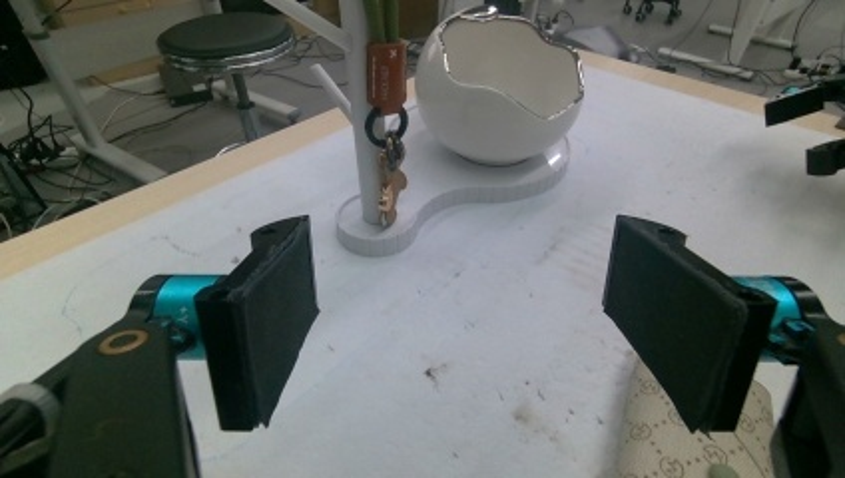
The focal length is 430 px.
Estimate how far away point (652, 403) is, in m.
0.194
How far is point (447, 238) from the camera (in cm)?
31.3
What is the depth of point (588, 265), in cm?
29.6
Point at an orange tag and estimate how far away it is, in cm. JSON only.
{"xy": [385, 54], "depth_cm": 22.0}
